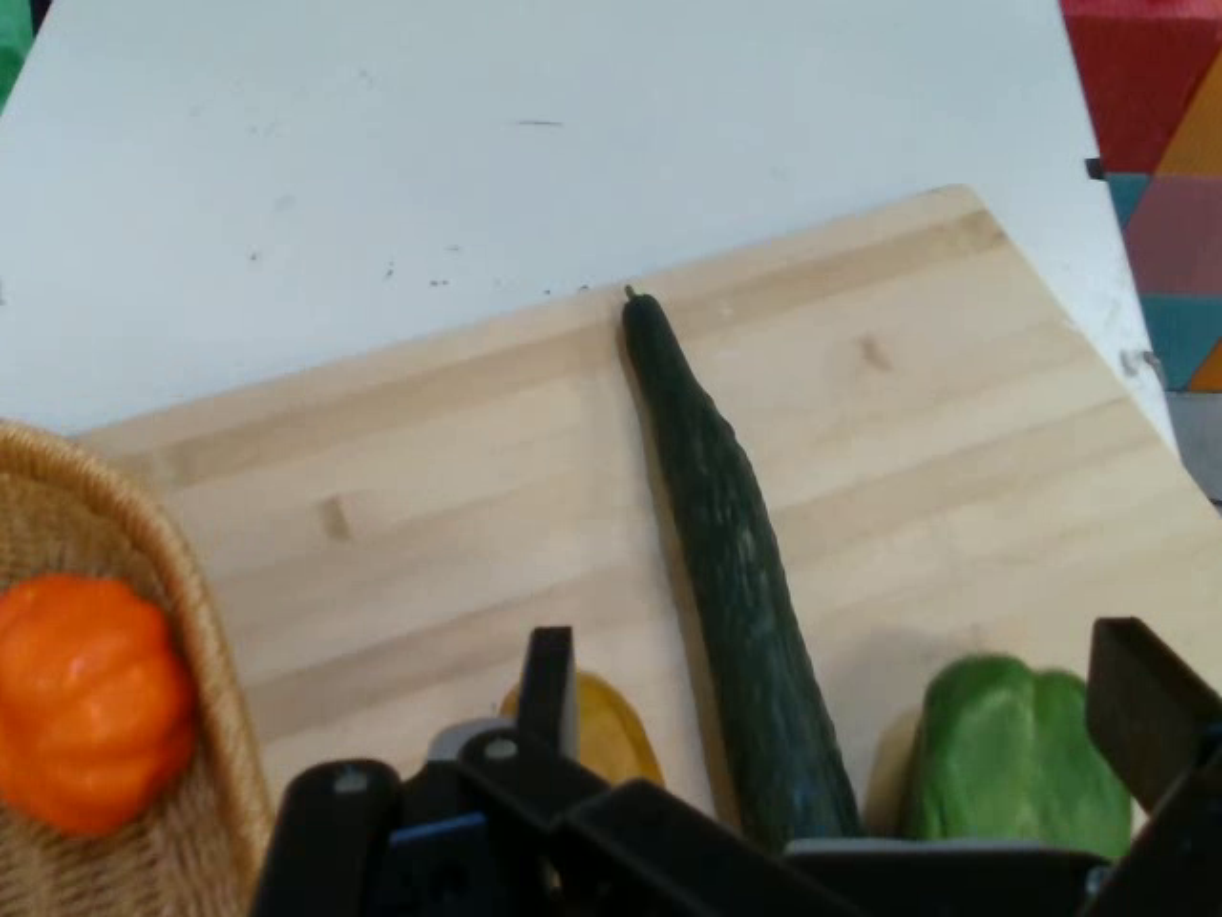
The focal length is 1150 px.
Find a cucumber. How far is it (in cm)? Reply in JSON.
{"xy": [783, 753], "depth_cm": 38.1}
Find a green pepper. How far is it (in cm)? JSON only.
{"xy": [1007, 768], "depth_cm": 35.4}
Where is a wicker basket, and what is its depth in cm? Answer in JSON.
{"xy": [73, 516], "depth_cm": 43.3}
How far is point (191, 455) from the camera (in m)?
0.498
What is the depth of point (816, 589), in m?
0.461
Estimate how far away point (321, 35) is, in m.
0.679
